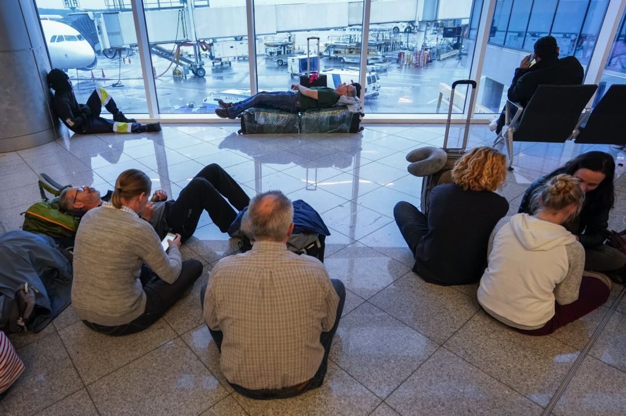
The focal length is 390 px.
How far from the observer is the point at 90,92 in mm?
5965

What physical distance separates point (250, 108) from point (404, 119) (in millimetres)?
2378

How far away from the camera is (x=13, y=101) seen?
4.72m

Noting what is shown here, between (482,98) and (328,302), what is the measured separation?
603 centimetres

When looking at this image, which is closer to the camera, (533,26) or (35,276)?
(35,276)

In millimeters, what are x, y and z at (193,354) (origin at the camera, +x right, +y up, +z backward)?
(-588, -719, -1897)

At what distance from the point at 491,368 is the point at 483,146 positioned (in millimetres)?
1197

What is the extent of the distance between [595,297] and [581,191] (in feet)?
1.88

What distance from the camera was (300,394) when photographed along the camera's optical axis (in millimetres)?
1678

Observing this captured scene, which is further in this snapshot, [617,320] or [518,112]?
[518,112]

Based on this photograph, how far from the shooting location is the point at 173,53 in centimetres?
591

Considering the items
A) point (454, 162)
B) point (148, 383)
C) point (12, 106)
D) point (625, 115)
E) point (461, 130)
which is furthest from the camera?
point (461, 130)

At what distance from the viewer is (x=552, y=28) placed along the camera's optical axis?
603cm

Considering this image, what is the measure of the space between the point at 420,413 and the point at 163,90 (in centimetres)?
599

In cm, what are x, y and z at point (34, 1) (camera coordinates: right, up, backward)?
(-381, 282, -528)

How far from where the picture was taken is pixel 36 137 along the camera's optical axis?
4977 millimetres

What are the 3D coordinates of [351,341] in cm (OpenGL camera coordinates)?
(20, -68, -198)

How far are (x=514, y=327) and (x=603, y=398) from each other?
0.44 meters

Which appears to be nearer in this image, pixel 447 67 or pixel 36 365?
pixel 36 365

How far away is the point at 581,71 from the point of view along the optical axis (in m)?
4.09

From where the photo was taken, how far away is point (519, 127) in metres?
4.04

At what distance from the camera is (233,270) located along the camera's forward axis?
1.34m

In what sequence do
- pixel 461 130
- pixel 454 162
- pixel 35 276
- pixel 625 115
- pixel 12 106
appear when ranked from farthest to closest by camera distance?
pixel 461 130 > pixel 12 106 > pixel 625 115 > pixel 454 162 > pixel 35 276
